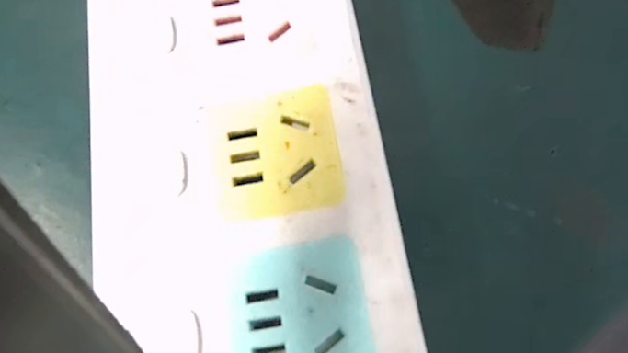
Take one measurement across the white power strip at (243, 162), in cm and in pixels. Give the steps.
Physical size ≈ 7.6 cm
Edges: (92, 195), (379, 133)
Size in the image = sqrt((379 - 92)^2 + (195 - 133)^2) = 294 px
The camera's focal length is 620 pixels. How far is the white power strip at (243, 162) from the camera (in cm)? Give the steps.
Depth = focal length * physical size / size in the image = 620 * 7.6 / 294 = 16.0 cm
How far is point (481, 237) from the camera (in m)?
0.181
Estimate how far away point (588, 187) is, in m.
0.185
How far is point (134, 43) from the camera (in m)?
0.177
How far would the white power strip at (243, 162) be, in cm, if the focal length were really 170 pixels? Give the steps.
Depth = focal length * physical size / size in the image = 170 * 7.6 / 294 = 4.4 cm
